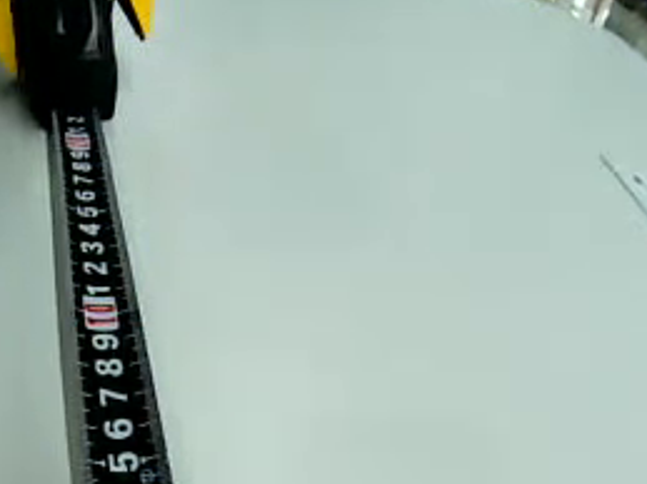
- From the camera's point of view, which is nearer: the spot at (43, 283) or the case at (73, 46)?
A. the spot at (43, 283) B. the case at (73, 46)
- A. the spot at (43, 283)
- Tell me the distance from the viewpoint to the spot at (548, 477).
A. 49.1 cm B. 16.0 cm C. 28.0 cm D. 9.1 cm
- B. 16.0 cm
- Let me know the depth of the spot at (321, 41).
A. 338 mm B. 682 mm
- A. 338 mm
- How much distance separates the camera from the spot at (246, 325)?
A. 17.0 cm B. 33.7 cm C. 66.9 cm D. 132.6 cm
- A. 17.0 cm
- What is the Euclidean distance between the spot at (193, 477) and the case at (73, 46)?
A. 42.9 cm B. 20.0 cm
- B. 20.0 cm
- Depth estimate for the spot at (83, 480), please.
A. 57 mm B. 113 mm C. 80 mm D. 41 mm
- B. 113 mm
